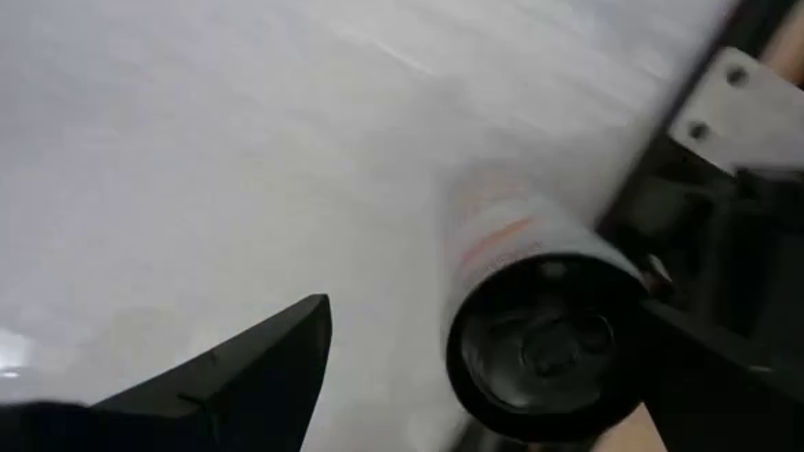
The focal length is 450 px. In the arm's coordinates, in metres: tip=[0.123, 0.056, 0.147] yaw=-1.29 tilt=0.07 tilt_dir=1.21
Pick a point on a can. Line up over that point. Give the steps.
Can: pixel (542, 325)
Going straight down, the gripper lands at: (481, 312)
Gap right in the image ≈ 0.015 m
Gap up in the image ≈ -0.001 m
Image right, in the arm's axes = (cos(yaw), sin(yaw)) = (cos(-1.29), sin(-1.29)) = (0.277, -0.961)
Image up, in the arm's axes = (-sin(yaw), cos(yaw)) = (0.961, 0.277)
Move = gap right * image right + gap up * image up = 0.015 * (0.277, -0.961) + (-0.001) * (0.961, 0.277) = (0.003, -0.015) m
Target = tip + move = (0.123, 0.056) + (0.003, -0.015) = (0.126, 0.041) m
Distance to move = sqrt(0.003^2 + (-0.015)^2) = 0.015 m
Already lined up (within 0.02 m)? 0.015 < 0.02, so yes
